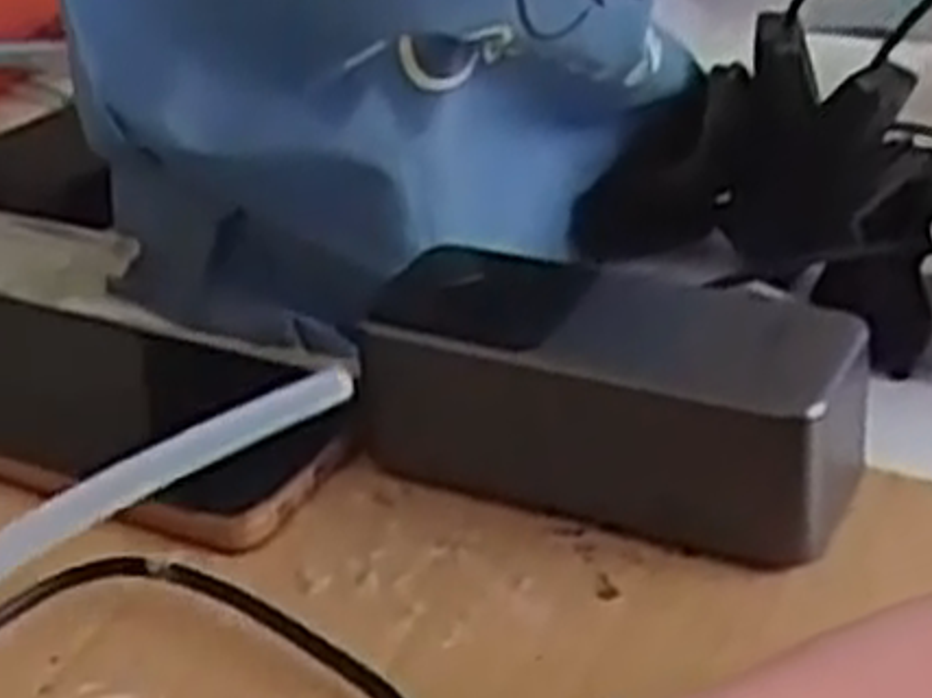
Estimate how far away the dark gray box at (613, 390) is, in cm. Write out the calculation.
Endpoints: (359, 334), (863, 455)
Physical size ≈ 14.0 cm
Size in the image = sqrt((863 - 359)^2 + (455 - 334)^2) = 518 px
Focal length ≈ 1720 px
Distance from the camera = focal length * physical size / size in the image = 1720 * 14.0 / 518 = 46.5 cm
